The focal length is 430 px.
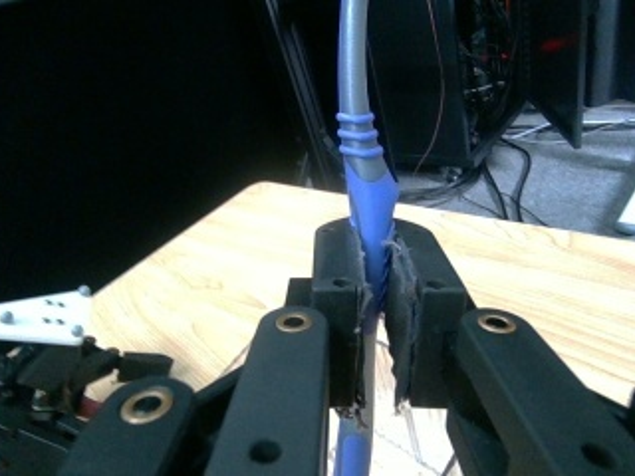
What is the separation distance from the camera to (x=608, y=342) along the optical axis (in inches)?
10.98

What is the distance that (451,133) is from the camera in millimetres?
1594

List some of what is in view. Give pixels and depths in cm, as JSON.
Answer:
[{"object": "handle", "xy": [370, 213], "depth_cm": 9.5}]

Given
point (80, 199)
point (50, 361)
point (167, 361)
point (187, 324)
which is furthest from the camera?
point (80, 199)

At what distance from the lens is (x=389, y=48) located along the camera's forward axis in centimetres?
154.0

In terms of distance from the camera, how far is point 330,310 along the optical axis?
0.251 ft

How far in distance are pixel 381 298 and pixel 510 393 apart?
4.4 cm

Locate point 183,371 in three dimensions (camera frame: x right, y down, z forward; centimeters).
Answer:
(-11.6, 11.6, 37.5)

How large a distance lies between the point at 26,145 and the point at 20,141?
12mm

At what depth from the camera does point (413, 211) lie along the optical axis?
0.47 metres

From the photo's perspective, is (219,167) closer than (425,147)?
Yes

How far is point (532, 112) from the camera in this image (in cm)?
201.1

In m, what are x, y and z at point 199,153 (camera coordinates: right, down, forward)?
(-0.325, -0.233, 1.197)

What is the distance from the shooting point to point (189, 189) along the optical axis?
46.94 inches

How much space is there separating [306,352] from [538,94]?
1.97m

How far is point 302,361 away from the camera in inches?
2.45

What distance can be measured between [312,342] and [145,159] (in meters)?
1.12

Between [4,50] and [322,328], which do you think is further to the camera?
[4,50]
